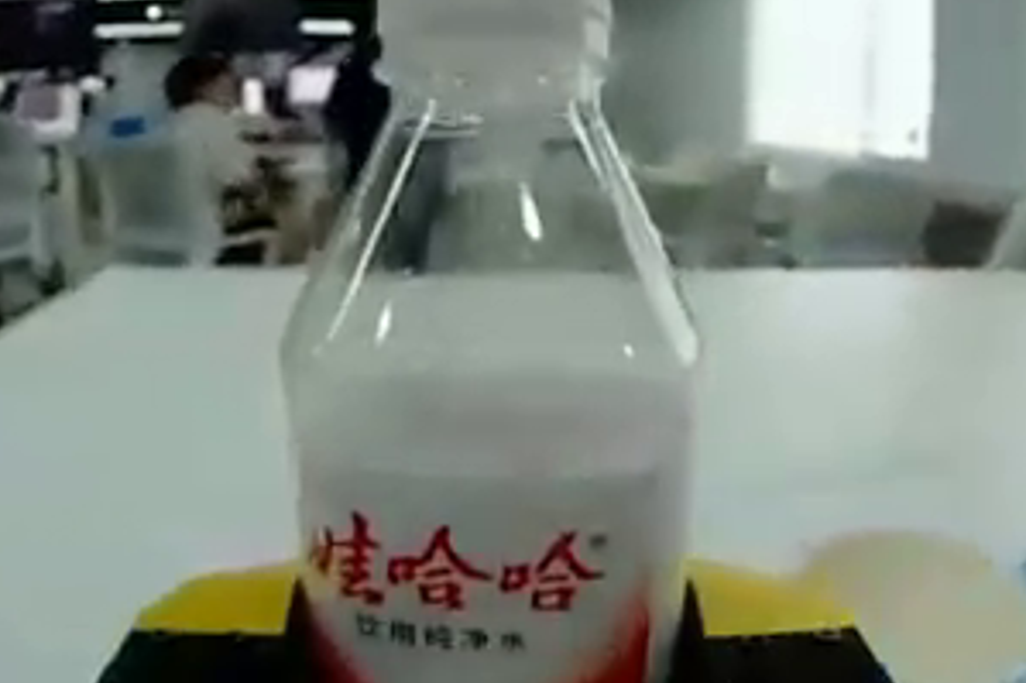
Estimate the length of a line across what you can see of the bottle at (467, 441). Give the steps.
Real span ≈ 4.6 cm
Edges: (293, 441), (691, 441)
Apparent span = 691 − 293 = 398 px
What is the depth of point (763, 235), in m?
2.700
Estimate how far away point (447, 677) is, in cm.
7.6
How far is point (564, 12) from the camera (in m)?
0.087
